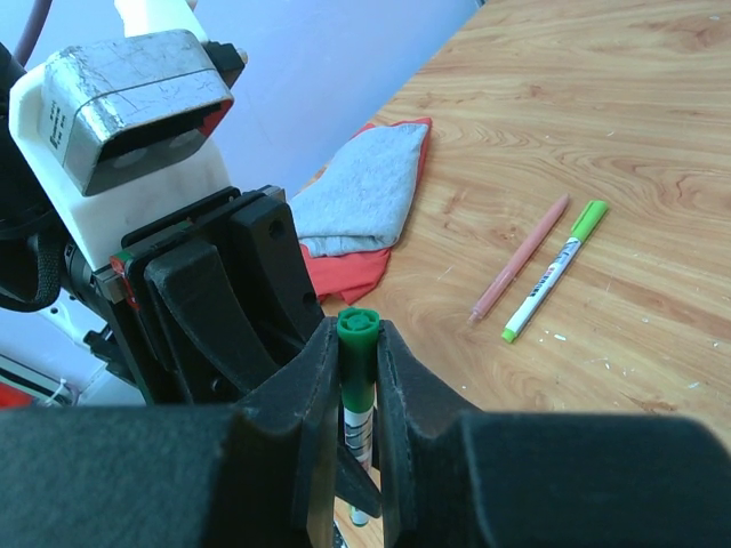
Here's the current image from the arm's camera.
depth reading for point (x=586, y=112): 44.9 centimeters
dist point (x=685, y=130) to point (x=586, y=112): 10.5 centimeters
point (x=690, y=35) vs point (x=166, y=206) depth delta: 27.7 centimeters
